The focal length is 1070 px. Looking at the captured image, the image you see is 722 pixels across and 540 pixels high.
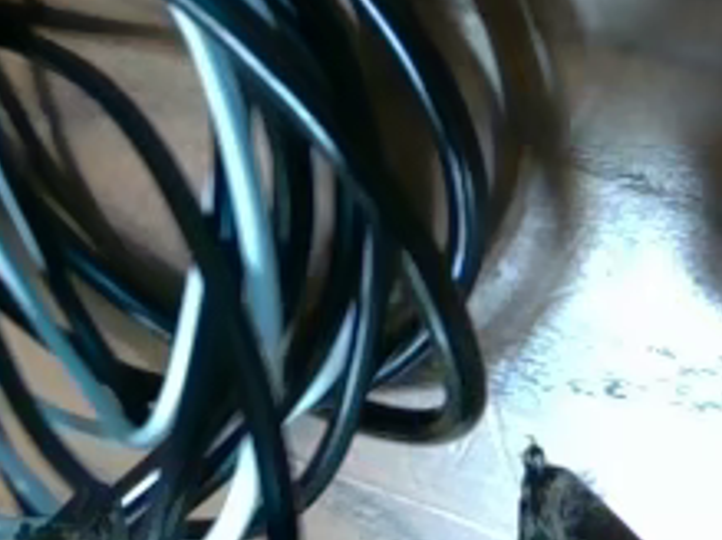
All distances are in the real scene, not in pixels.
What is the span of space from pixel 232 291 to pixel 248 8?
0.031 metres

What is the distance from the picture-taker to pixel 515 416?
12.9 centimetres

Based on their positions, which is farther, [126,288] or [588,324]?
[126,288]

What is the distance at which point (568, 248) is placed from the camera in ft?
0.380

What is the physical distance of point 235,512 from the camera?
133mm

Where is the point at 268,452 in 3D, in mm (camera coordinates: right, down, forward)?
(-10, 20, 117)

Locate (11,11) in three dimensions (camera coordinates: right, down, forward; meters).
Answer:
(-0.047, -0.035, 0.139)

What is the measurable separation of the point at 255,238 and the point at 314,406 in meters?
0.025

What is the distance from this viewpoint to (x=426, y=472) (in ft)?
0.463

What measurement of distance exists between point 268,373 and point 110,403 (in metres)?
0.044

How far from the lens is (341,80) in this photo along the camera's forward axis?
0.112 metres

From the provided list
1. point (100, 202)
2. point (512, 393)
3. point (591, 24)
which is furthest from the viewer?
point (100, 202)

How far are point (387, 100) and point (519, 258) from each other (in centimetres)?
2.3

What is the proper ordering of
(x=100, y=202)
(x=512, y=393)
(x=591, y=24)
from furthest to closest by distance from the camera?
(x=100, y=202) > (x=512, y=393) > (x=591, y=24)

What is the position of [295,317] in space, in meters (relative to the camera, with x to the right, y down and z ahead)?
(-0.008, 0.006, 0.127)

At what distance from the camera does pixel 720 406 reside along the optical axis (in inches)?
4.56

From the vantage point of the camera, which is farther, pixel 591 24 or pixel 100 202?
pixel 100 202

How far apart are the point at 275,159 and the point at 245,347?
2.1 cm

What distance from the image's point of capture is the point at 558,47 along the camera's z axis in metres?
0.106

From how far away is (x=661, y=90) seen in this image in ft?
0.337

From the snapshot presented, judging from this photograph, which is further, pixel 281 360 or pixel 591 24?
pixel 281 360

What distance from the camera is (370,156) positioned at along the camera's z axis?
108 millimetres

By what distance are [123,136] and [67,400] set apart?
4.9 centimetres
